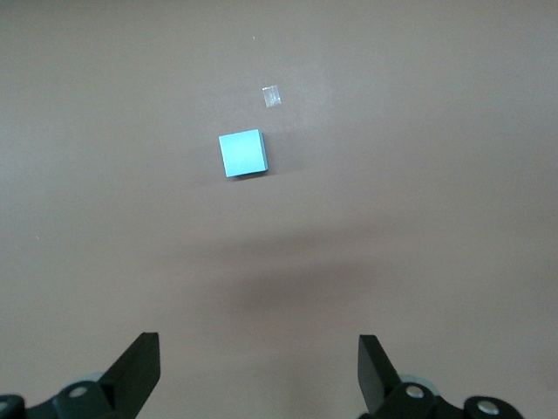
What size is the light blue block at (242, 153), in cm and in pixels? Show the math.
True span ≈ 6.6 cm
Edges: (222, 157), (264, 149)
Apparent span = √((264 − 222)² + (157 − 149)²) = 43 px
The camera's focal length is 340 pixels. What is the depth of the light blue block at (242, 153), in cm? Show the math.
Distance = focal length × true span / apparent span = 340 × 6.6 / 43 = 52.2 cm
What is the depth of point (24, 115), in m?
0.557
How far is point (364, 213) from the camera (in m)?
0.572
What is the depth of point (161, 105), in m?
0.549
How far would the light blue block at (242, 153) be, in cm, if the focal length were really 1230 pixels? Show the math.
Distance = focal length × true span / apparent span = 1230 × 6.6 / 43 = 188.8 cm
